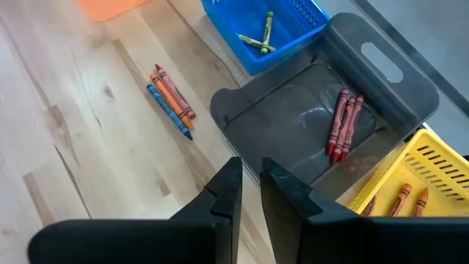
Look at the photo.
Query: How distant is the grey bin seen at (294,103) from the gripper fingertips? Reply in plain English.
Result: The gap between the jaw tips and the grey bin seen at (294,103) is about 216 millimeters.
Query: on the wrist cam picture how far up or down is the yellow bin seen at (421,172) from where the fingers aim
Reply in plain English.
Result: For the arm to point straight at the yellow bin seen at (421,172), its up/down shift in the gripper's own frame is 87 millimeters down.
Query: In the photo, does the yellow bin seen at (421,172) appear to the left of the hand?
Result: no
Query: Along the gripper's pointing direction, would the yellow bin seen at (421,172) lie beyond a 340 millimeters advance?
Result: no
